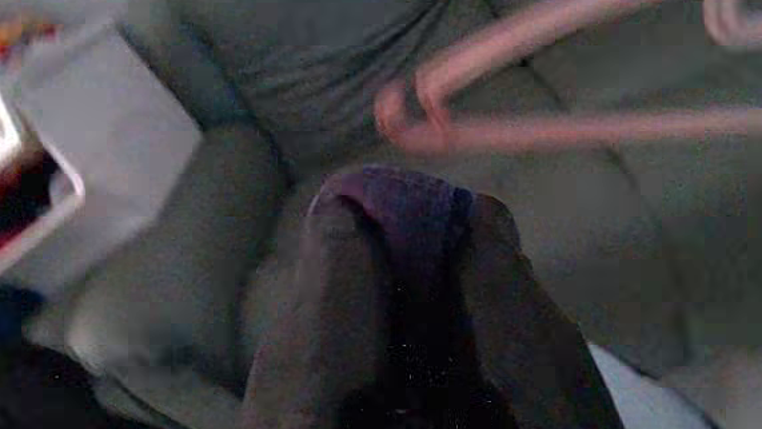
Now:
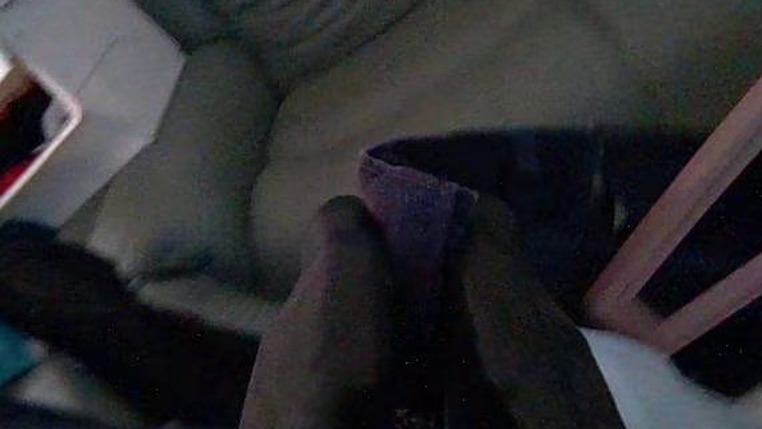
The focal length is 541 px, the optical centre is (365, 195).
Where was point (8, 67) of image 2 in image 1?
[21, 138]
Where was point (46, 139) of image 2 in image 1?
[46, 209]
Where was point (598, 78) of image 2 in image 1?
[610, 214]
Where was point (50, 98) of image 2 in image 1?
[60, 167]
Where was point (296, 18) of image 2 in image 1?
[314, 110]
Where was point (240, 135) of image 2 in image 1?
[244, 222]
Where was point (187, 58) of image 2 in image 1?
[202, 136]
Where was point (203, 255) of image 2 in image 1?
[186, 350]
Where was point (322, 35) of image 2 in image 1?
[337, 129]
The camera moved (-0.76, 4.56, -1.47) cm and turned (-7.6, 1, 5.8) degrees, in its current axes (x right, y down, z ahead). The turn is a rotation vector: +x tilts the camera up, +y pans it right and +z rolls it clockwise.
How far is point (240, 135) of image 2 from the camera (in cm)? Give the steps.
In image 1: (244, 222)
Lens distortion: small
With the camera's turn undone = (244, 222) rotated by (7.6, -1, -5.8) degrees = (234, 163)
Parallax in y = 163 − 135 = 28 px
Pixels from centre = 163 − 195 = -32 px
Depth = (focal length × move down − pixels from centre × move ahead) ÷ parallax = (541 × 4.56 − (-32) × (-1.47)) ÷ 28 = (2466.96 − 47.04) ÷ 28 = 2419.92 ÷ 28 = 86.4 cm
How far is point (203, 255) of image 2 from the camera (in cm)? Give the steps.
In image 1: (186, 350)
Lens distortion: small
With the camera's turn undone = (186, 350) rotated by (7.6, -1, -5.8) degrees = (194, 293)
Parallax in y = 293 − 255 = 38 px
Pixels from centre = 293 − 195 = 98 px
Depth = (focal length × move down − pixels from centre × move ahead) ÷ parallax = (541 × 4.56 − 98 × (-1.47)) ÷ 38 = (2466.96 − (-144.06)) ÷ 38 = 2611.02 ÷ 38 = 68.7 cm
